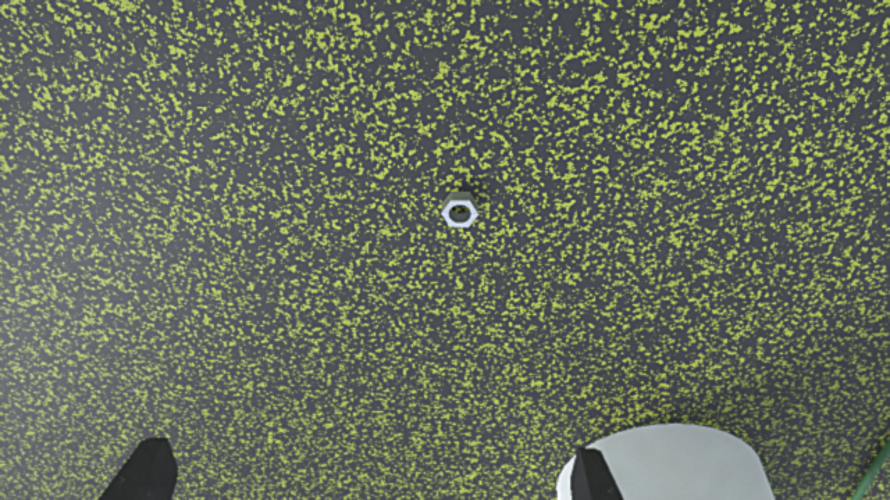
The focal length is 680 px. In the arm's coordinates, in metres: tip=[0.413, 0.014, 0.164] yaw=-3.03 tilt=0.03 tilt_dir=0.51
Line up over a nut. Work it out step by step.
Nut: at (463, 217)
Where the gripper would land: (408, 193)
Error right in the image ≈ 0.017 m
Error up in the image ≈ -0.007 m
Image right, in the arm's axes = (cos(yaw), sin(yaw)) = (cos(-3.03), sin(-3.03)) = (-0.994, -0.111)
Image up, in the arm's axes = (-sin(yaw), cos(yaw)) = (0.111, -0.994)
Move = error right × image right + error up × image up = 0.017 × (-0.994, -0.111) + (-0.007) × (0.111, -0.994) = (-0.018, 0.005) m
Target = tip + move = (0.413, 0.014) + (-0.018, 0.005) = (0.395, 0.019) m
Distance to move = √((-0.018)² + 0.005²) = 0.019 m
Already lined up (within 0.02 m)? 0.019 < 0.02, so yes
